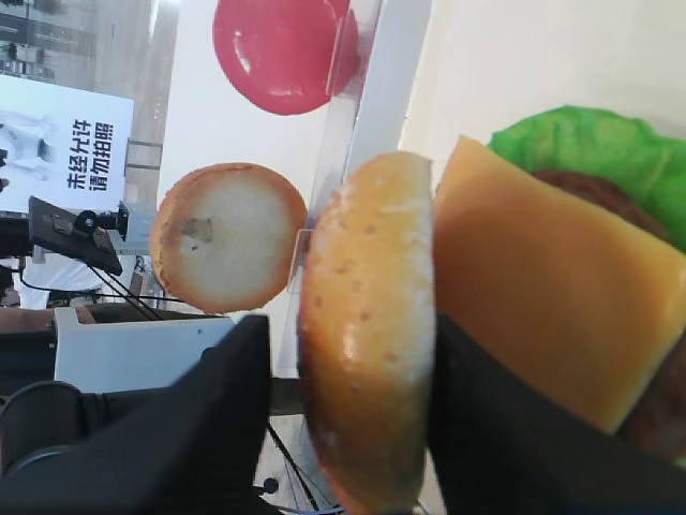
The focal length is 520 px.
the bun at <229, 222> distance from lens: 31 centimeters.
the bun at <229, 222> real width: 8 centimeters.
